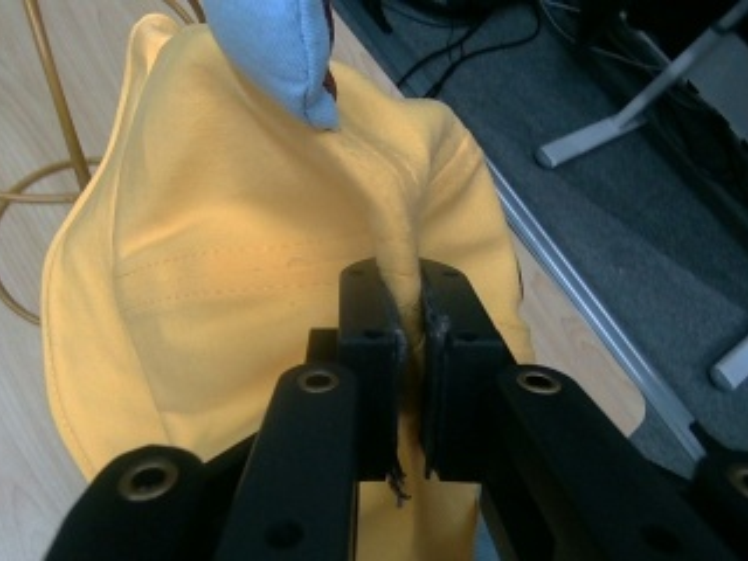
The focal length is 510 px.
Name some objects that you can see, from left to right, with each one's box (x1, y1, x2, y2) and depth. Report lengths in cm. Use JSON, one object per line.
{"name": "black plastic part", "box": [215, 362, 358, 561], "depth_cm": 6.6}
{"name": "black plastic part", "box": [337, 259, 407, 482], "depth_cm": 9.7}
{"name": "black plastic part", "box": [421, 259, 514, 482], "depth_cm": 9.6}
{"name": "black plastic part", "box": [484, 367, 736, 561], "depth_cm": 6.4}

